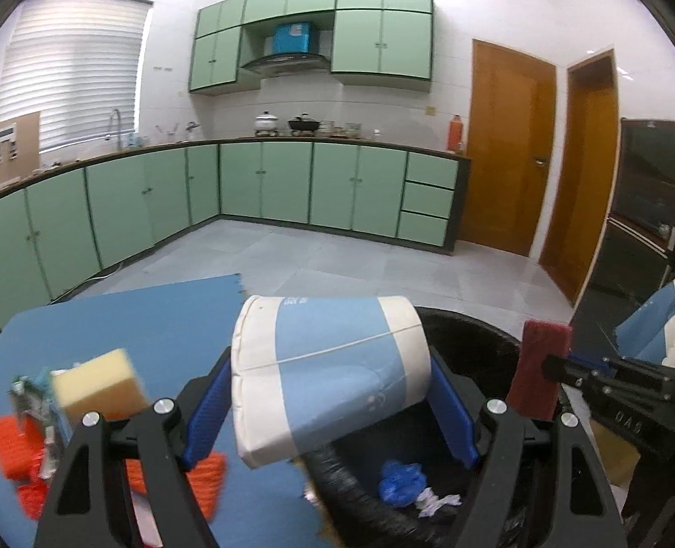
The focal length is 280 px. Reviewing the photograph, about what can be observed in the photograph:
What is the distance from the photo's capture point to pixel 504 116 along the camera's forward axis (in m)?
1.934

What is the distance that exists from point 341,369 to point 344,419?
0.019 m

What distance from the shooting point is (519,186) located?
2161mm

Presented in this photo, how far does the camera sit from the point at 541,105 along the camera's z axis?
175.0 centimetres

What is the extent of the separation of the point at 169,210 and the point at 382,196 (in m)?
1.673

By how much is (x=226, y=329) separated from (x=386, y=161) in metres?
1.901

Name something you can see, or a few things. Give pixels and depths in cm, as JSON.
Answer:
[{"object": "blue-and-white paper cup", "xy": [330, 378], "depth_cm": 9.6}]

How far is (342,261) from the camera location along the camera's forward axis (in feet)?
6.048

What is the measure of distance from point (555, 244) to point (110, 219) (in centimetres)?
355.7

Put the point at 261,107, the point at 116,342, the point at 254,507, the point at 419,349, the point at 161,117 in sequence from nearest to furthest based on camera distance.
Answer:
1. the point at 419,349
2. the point at 254,507
3. the point at 116,342
4. the point at 161,117
5. the point at 261,107

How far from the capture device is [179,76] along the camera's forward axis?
6.479 ft

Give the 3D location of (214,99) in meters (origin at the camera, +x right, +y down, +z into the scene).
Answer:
(-1.416, -2.050, 2.571)

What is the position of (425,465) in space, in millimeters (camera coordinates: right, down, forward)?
(162, 347, 404)

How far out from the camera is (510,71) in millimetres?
1709

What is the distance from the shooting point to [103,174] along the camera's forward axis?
1.199 m

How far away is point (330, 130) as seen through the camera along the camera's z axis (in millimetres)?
2080

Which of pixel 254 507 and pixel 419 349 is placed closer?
pixel 419 349

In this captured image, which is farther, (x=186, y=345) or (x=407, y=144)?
(x=407, y=144)
